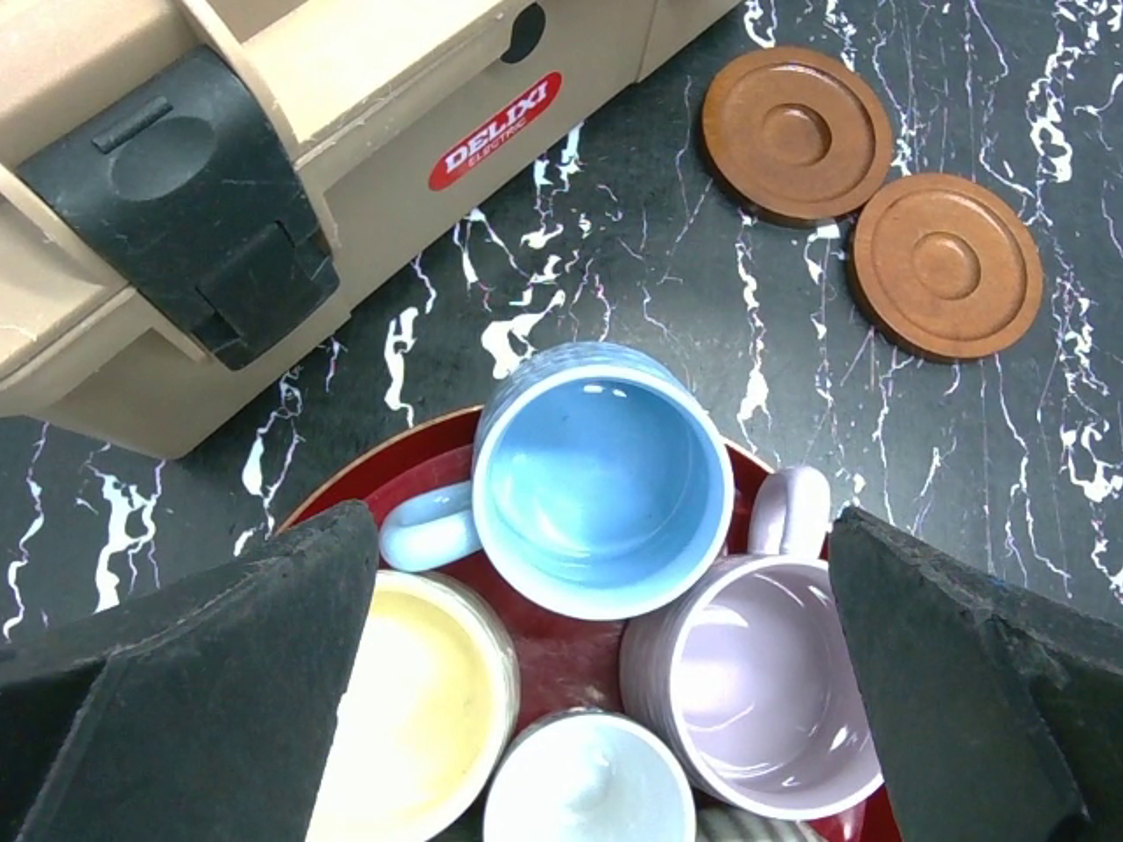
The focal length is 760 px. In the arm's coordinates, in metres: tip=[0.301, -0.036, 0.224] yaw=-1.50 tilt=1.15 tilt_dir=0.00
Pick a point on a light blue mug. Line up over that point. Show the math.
Light blue mug: at (592, 504)
Where the gripper would land: (555, 574)
Offset right in the picture ≈ 0.018 m
Offset up in the picture ≈ 0.034 m
Picture right, in the arm's axes = (cos(yaw), sin(yaw)) = (cos(-1.50), sin(-1.50)) = (0.071, -0.997)
Picture up, in the arm's axes = (-sin(yaw), cos(yaw)) = (0.997, 0.071)
Move = offset right × picture right + offset up × picture up = 0.018 × (0.071, -0.997) + 0.034 × (0.997, 0.071) = (0.035, -0.016) m
New position = tip + move = (0.301, -0.036) + (0.035, -0.016) = (0.336, -0.052) m
Length of the move = √(0.035² + (-0.016)²) = 0.038 m
Lined up already (within 0.02 m)? 0.038 ≥ 0.02, so no
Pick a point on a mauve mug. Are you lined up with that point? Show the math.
Mauve mug: at (737, 670)
Where the gripper would land: (555, 574)
Offset right in the picture ≈ 0.084 m
Offset up in the picture ≈ -0.036 m
Picture right, in the arm's axes = (cos(yaw), sin(yaw)) = (cos(-1.50), sin(-1.50)) = (0.071, -0.997)
Picture up, in the arm's axes = (-sin(yaw), cos(yaw)) = (0.997, 0.071)
Move = offset right × picture right + offset up × picture up = 0.084 × (0.071, -0.997) + (-0.036) × (0.997, 0.071) = (-0.030, -0.086) m
New position = tip + move = (0.301, -0.036) + (-0.030, -0.086) = (0.271, -0.122) m
Length of the move = √((-0.030)² + (-0.086)²) = 0.091 m
Lined up (within 0.02 m)? 0.091 ≥ 0.02, so no
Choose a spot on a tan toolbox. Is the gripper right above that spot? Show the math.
Tan toolbox: at (179, 165)
Where the gripper would land: (555, 574)
Offset right in the picture ≈ -0.095 m
Offset up in the picture ≈ 0.081 m
Picture right, in the arm's axes = (cos(yaw), sin(yaw)) = (cos(-1.50), sin(-1.50)) = (0.071, -0.997)
Picture up, in the arm's axes = (-sin(yaw), cos(yaw)) = (0.997, 0.071)
Move = offset right × picture right + offset up × picture up = -0.095 × (0.071, -0.997) + 0.081 × (0.997, 0.071) = (0.074, 0.100) m
New position = tip + move = (0.301, -0.036) + (0.074, 0.100) = (0.375, 0.064) m
Length of the move = √(0.074² + 0.100²) = 0.124 m
Lined up (within 0.02 m)? 0.124 ≥ 0.02, so no
